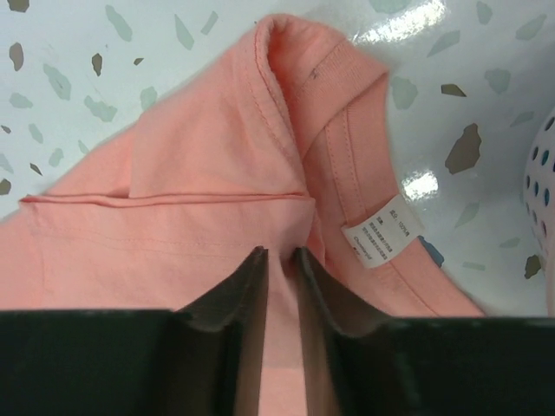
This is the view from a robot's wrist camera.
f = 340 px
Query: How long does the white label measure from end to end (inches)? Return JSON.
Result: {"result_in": 1.4}
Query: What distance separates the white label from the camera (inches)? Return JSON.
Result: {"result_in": 6.8}
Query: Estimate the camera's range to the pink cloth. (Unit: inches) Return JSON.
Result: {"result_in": 5.8}
